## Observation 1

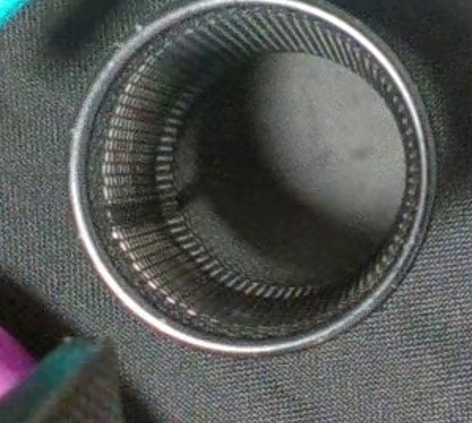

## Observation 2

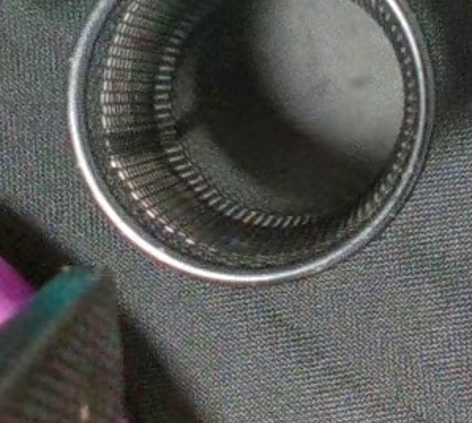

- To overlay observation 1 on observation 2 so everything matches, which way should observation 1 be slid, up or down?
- Up
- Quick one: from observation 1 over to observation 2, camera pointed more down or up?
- Down
